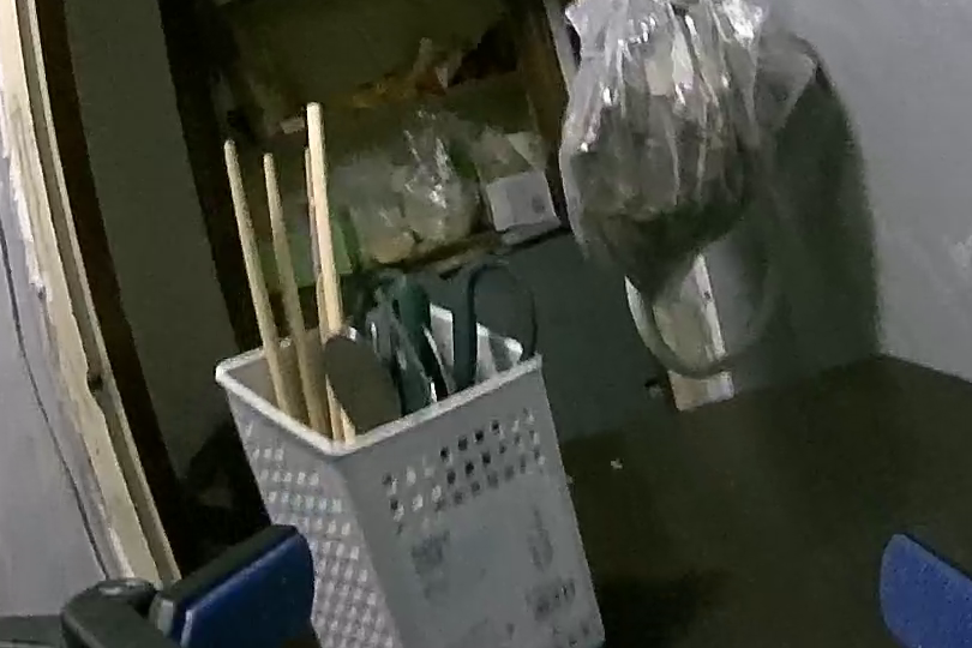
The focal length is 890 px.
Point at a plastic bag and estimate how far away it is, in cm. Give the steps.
Pixel: (689, 79)
Opposite edges: (568, 203), (769, 3)
Span in pixels = sqrt((769 - 568)^2 + (203 - 3)^2) = 284 px
True span ≈ 23.4 cm
Distance = focal length * true span / span in pixels = 890 * 23.4 / 284 = 73.3 cm
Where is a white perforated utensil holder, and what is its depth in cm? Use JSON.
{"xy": [455, 605], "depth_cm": 33.5}
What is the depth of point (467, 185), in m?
2.248
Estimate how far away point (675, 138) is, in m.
0.703
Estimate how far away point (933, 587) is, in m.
0.106
